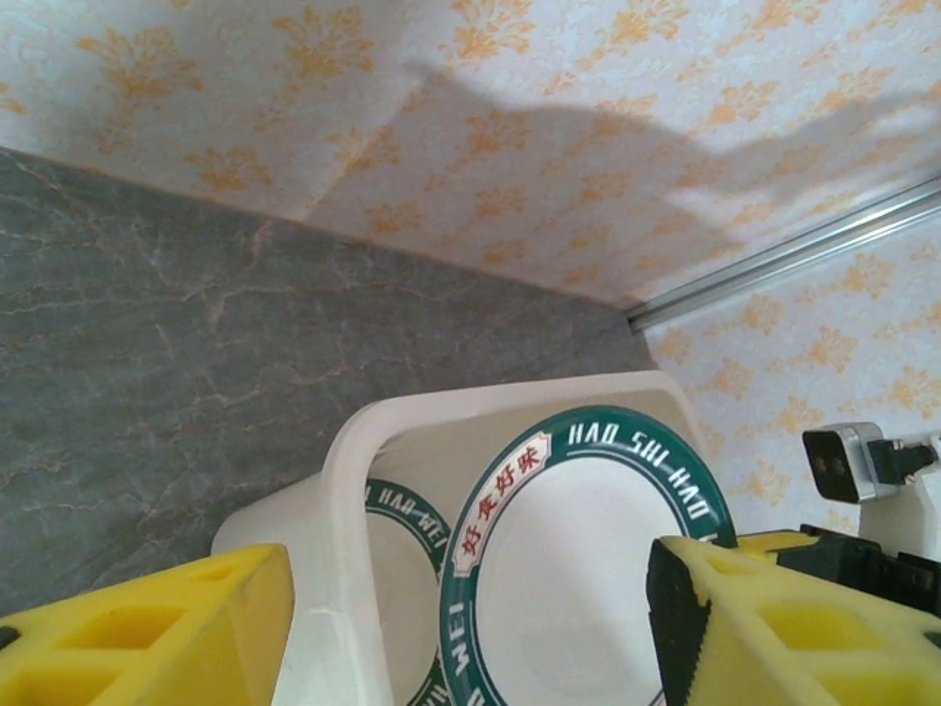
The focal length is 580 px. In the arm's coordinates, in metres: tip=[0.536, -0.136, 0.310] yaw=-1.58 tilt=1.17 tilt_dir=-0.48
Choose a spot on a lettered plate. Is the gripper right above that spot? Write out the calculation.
Lettered plate: at (409, 533)
Where the gripper would land: (39, 639)
Error right in the image ≈ 0.203 m
Error up in the image ≈ 0.076 m
Image right, in the arm's axes = (cos(yaw), sin(yaw)) = (cos(-1.58), sin(-1.58)) = (-0.009, -1.000)
Image up, in the arm's axes = (-sin(yaw), cos(yaw)) = (1.000, -0.009)
Move = error right × image right + error up × image up = 0.203 × (-0.009, -1.000) + 0.076 × (1.000, -0.009) = (0.074, -0.204) m
Target = tip + move = (0.536, -0.136) + (0.074, -0.204) = (0.610, -0.340) m
Length of the move = √(0.074² + (-0.204)²) = 0.217 m
Lined up (within 0.02 m)? 0.217 ≥ 0.02, so no
